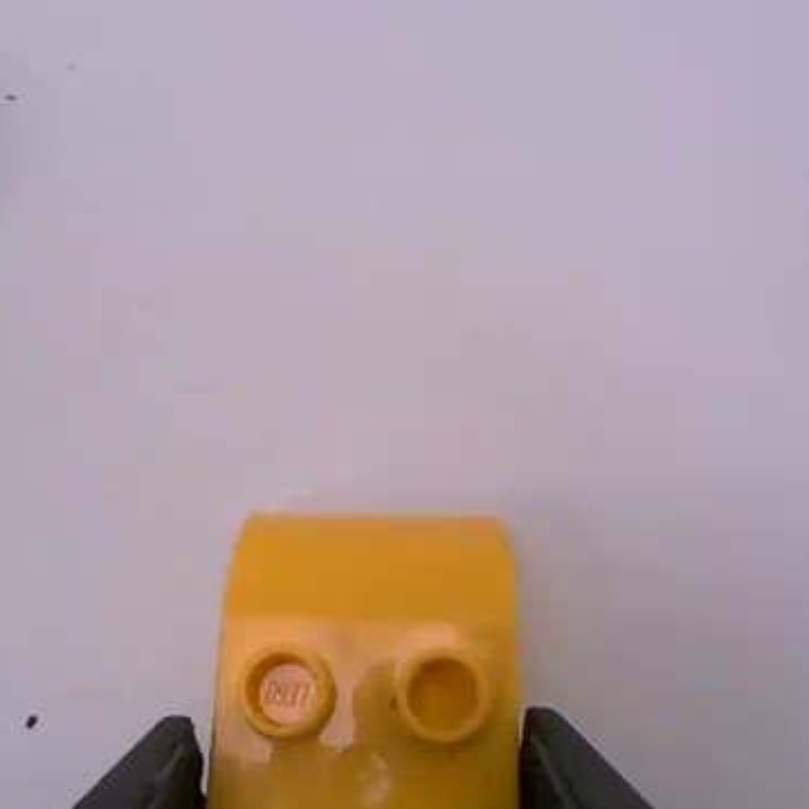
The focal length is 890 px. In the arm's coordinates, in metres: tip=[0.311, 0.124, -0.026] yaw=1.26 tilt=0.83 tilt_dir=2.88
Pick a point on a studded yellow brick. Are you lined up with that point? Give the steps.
Studded yellow brick: at (365, 769)
Spot straight below the gripper: (362, 762)
Error right in the picture ≈ 0.000 m
Error up in the picture ≈ -0.001 m
Picture right, in the arm's axes = (cos(yaw), sin(yaw)) = (cos(1.26), sin(1.26)) = (0.306, 0.952)
Picture up, in the arm's axes = (-sin(yaw), cos(yaw)) = (-0.952, 0.306)
Move = error right × picture right + error up × picture up = 0.000 × (0.306, 0.952) + (-0.001) × (-0.952, 0.306) = (0.001, 0.000) m
New position = tip + move = (0.311, 0.124) + (0.001, 0.000) = (0.312, 0.124) m
Distance to move = √(0.001² + 0.000²) = 0.001 m
Lined up (within 0.02 m)? 0.001 < 0.02, so yes
